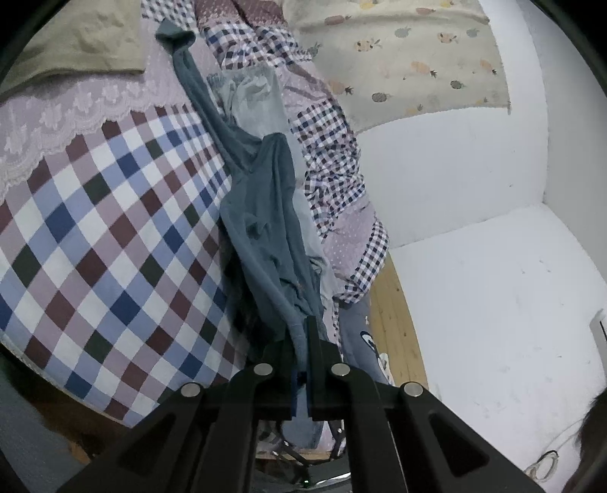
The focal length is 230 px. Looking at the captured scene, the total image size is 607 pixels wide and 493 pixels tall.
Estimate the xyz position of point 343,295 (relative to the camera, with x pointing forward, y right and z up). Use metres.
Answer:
(1.122, 0.217, -0.157)

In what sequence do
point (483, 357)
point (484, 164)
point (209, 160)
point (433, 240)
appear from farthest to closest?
point (433, 240)
point (484, 164)
point (483, 357)
point (209, 160)

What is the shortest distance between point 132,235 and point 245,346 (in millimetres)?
221

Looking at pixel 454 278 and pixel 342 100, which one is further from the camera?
pixel 454 278

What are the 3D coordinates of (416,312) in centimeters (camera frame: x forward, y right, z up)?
(139.5, 77.8, -32.7)

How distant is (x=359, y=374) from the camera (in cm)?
7.5

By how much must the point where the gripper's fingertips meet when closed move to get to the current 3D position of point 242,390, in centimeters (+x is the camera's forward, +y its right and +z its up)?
(-6.2, -1.9, -0.8)

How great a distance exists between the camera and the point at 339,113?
913 millimetres

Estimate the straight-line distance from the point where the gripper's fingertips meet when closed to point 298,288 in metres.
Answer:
0.446

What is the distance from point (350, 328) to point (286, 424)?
2.642ft

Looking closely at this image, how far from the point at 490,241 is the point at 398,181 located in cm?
98.2

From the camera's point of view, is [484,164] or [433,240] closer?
[484,164]

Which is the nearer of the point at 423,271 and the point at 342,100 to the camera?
the point at 342,100

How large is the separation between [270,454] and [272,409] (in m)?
0.396

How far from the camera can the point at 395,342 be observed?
1.266 m

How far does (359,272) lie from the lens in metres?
1.097

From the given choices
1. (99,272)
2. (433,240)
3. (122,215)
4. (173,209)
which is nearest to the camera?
(99,272)

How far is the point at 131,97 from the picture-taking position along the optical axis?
0.171 metres

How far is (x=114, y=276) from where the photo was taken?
161mm

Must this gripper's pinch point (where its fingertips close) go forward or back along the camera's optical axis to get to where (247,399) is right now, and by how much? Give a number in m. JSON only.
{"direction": "back", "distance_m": 0.066}

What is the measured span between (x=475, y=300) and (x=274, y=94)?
5.348 ft

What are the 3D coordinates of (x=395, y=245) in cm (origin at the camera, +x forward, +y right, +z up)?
(187.1, 81.4, 14.6)

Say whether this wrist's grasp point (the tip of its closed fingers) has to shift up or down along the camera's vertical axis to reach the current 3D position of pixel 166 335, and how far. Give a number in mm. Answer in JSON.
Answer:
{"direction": "down", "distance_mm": 40}

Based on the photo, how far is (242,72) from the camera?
1.590ft

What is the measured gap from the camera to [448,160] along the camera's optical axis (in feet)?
4.317

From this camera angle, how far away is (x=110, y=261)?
0.522ft

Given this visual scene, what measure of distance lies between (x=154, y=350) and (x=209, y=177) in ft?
0.906
